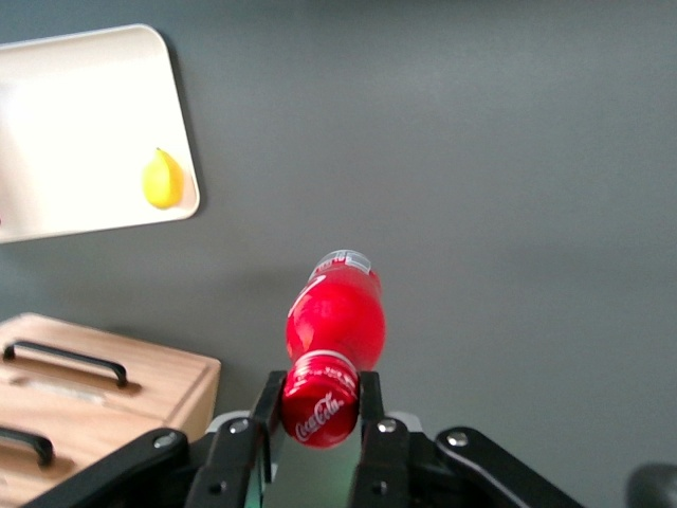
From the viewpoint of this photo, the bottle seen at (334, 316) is 18 cm away.
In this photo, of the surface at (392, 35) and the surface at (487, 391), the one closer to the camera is the surface at (392, 35).
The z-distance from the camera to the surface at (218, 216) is 61 cm.
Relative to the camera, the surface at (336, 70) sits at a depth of 55 cm.
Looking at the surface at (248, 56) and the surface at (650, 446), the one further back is the surface at (650, 446).
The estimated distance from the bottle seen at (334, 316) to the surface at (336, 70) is 46 cm.
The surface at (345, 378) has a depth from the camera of 14 cm.
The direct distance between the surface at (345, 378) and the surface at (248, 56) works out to 53 cm.
